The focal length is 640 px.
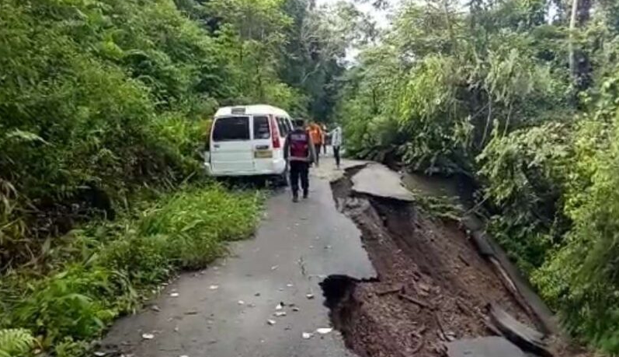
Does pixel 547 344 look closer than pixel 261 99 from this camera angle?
Yes

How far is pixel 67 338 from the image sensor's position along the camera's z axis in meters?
5.69

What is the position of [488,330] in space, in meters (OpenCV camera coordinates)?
(2.44, 2.08, 8.60)

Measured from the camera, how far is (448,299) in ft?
32.0

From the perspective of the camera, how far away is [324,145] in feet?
81.3

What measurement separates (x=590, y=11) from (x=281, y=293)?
2403 cm

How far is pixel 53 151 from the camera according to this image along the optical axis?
28.3 ft

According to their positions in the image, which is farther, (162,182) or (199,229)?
(162,182)

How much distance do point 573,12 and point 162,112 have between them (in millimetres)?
17322

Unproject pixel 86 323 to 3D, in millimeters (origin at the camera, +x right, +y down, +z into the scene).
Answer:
(-2034, 1320, 5948)

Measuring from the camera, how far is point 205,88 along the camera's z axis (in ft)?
68.5

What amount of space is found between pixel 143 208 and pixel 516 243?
822 centimetres

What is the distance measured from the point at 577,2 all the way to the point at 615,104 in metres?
12.4

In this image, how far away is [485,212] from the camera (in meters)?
16.1

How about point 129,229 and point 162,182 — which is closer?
point 129,229

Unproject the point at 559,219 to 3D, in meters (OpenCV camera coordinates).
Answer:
(5.25, 0.87, 13.11)

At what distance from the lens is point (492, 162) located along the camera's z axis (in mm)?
14413

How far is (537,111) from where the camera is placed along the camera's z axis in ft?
58.8

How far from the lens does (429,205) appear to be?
15.1 meters

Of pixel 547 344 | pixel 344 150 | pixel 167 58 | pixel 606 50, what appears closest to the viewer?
pixel 547 344

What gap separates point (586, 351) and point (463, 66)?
12176 millimetres

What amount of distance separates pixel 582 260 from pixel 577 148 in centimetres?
496

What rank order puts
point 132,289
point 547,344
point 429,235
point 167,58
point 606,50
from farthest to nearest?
point 606,50 > point 167,58 > point 429,235 > point 547,344 > point 132,289
